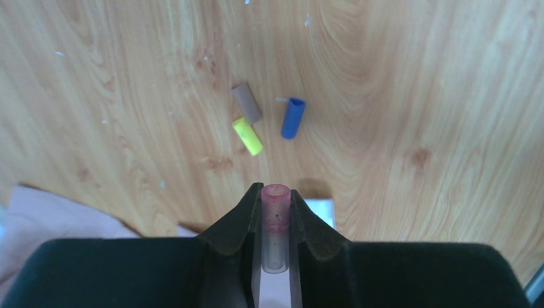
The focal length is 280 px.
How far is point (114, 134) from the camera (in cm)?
26.9
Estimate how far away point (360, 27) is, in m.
0.17
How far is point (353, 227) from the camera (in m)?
0.26
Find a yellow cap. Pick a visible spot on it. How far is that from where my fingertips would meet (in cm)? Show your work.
Where the fingertips would meet: at (275, 191), depth ≈ 14.9 cm
Yellow cap: at (242, 128), depth ≈ 21.9 cm
Ahead = object depth - fingertip depth = 21.9 - 14.9 = 7.0 cm
Right of the fingertips ≈ -2.6 cm
Down from the fingertips ≈ -4.1 cm
Straight-line distance = √(ahead² + right² + down²) = √(7.0² + (-2.6)² + (-4.1)²) = 8.5 cm
